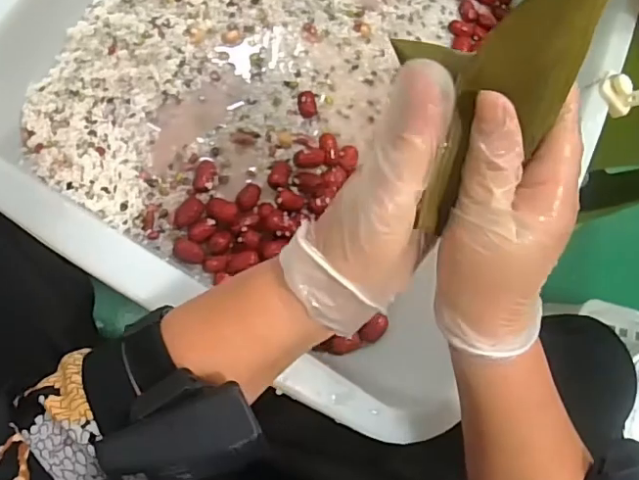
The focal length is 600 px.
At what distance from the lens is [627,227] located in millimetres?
1073

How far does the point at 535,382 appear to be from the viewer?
0.29 m

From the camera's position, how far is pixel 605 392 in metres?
0.51

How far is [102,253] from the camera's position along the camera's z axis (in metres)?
0.31

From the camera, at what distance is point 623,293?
45.83 inches

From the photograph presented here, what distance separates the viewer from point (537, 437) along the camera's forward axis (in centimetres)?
29.2

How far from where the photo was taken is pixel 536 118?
0.800ft

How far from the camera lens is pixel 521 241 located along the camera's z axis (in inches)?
9.74

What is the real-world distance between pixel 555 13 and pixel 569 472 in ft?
0.77

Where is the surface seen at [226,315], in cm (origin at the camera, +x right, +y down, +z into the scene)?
(-4.2, 3.4, 26.6)

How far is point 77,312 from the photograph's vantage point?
327mm

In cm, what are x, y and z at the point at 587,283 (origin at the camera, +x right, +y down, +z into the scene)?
(52.8, 6.8, 109.9)

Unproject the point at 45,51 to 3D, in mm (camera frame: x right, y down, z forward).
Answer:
(-191, -143, 388)
